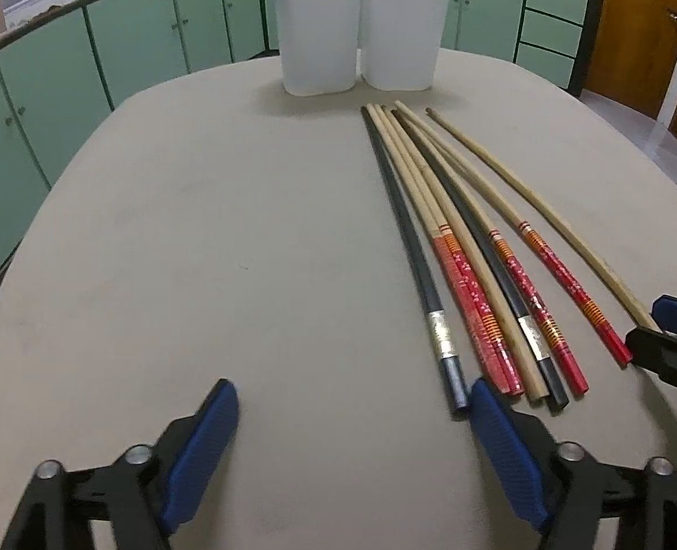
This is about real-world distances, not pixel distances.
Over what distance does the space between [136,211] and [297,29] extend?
0.610ft

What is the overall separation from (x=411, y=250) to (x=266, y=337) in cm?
7.5

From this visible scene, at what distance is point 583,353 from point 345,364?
0.334ft

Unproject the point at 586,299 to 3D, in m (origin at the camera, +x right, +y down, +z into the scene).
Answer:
(0.115, 0.010, 0.134)

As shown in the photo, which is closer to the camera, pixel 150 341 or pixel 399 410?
pixel 399 410

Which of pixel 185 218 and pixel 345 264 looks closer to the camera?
pixel 345 264

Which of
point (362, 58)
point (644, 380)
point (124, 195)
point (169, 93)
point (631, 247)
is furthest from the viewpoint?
point (169, 93)

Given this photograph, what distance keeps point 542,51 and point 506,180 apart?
7.041ft

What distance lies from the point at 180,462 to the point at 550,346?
0.14 m

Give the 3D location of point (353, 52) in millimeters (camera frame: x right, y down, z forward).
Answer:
(11, -195, 264)

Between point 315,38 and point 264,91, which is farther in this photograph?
point 264,91

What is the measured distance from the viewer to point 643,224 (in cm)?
17.5

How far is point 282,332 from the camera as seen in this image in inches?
5.35

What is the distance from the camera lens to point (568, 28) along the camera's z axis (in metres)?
1.33

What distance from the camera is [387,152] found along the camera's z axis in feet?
0.72

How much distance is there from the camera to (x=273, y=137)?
23.5 cm

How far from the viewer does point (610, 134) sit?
10.48 inches

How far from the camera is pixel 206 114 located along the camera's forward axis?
27.4 cm

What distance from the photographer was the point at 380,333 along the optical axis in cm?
13.4

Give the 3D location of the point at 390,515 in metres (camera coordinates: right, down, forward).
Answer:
(0.016, 0.075, 0.090)

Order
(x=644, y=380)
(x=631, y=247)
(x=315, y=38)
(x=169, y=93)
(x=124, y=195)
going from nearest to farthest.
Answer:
(x=644, y=380)
(x=631, y=247)
(x=124, y=195)
(x=315, y=38)
(x=169, y=93)

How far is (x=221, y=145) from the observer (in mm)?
235
